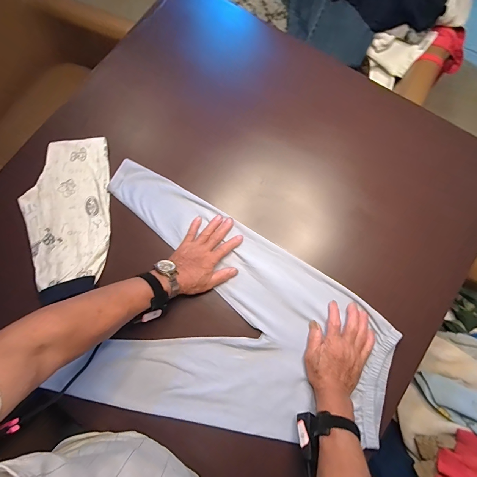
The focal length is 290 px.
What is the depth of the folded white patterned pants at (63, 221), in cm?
61.7
